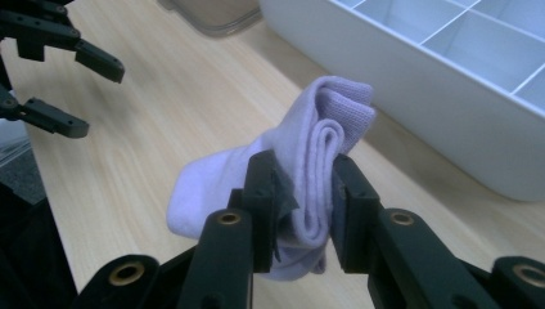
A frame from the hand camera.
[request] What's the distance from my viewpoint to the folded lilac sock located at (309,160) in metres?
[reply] 0.082 m
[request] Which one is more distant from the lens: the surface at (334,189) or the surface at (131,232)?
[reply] the surface at (131,232)
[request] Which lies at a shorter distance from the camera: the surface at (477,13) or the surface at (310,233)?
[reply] the surface at (310,233)
